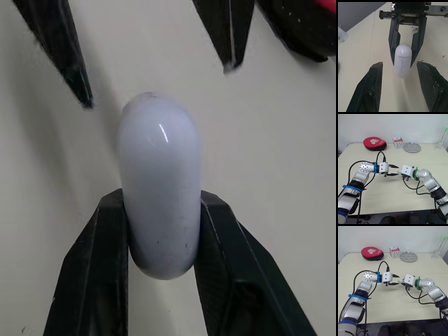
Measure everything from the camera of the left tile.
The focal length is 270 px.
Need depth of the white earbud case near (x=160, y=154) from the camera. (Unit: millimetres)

Close to 63 millimetres.

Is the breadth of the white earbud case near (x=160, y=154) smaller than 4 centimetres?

yes

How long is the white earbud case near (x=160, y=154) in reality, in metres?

close to 0.050 metres

